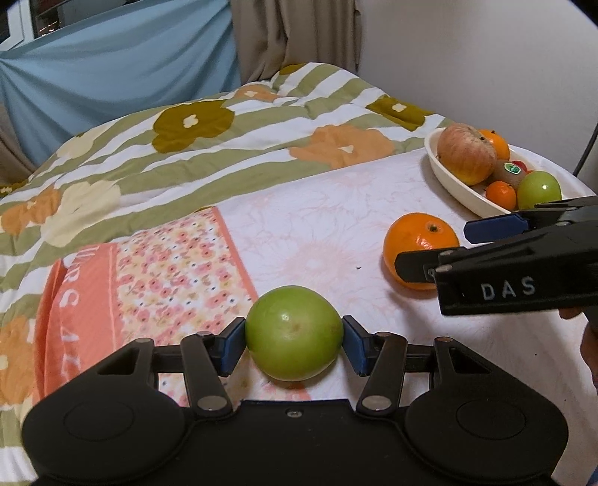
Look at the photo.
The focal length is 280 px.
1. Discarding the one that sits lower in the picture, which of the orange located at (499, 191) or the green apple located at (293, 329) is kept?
the orange
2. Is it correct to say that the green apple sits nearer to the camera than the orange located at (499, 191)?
yes
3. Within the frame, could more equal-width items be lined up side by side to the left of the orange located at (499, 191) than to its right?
yes
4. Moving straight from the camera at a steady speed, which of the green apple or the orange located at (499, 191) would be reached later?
the orange
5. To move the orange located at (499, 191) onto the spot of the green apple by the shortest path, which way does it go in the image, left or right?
left
